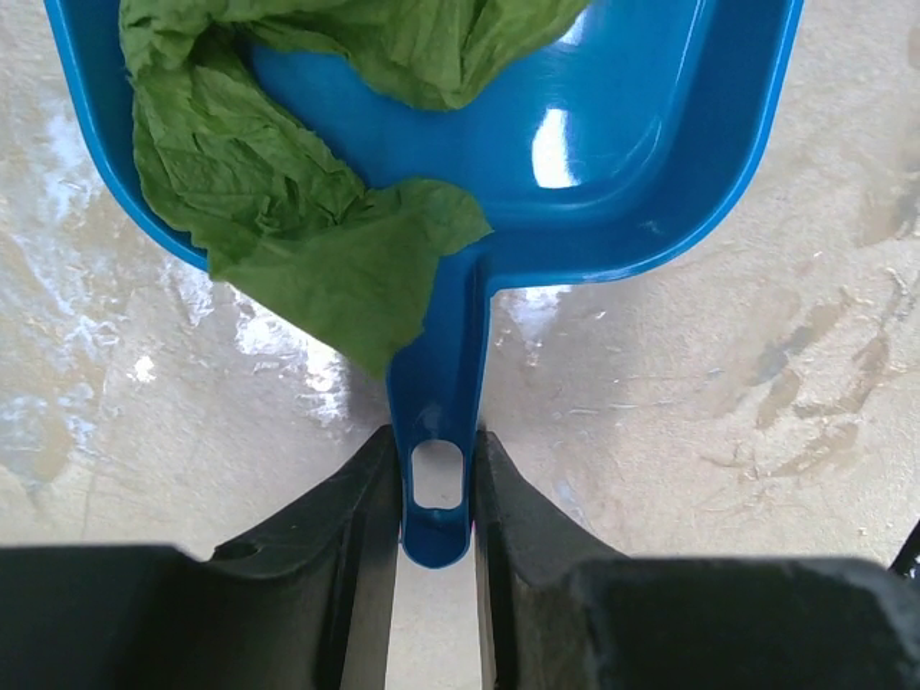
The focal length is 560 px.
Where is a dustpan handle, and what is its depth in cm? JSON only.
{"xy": [436, 374], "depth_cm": 12.4}
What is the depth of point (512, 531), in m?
0.08
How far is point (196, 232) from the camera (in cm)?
9.3
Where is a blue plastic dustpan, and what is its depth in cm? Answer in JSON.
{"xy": [611, 144], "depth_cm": 11.7}
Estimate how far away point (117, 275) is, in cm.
12.5
